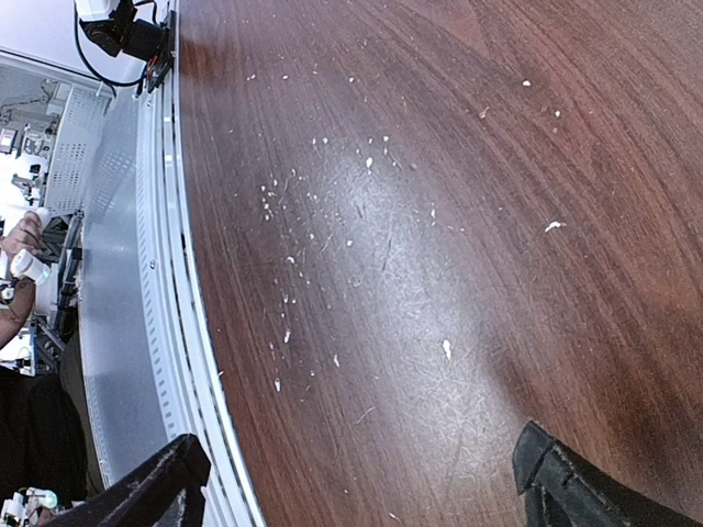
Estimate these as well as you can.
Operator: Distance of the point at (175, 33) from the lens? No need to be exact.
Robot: It's 478 mm away.
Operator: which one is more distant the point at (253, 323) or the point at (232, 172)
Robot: The point at (232, 172) is farther.
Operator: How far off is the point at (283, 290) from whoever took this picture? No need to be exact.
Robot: Somewhere near 226 mm.
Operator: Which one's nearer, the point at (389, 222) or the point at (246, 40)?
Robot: I'd say the point at (389, 222).
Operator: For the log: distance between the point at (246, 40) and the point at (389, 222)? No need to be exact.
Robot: Around 264 mm, point to point.
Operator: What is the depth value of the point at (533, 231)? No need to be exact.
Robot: 138 mm, roughly.
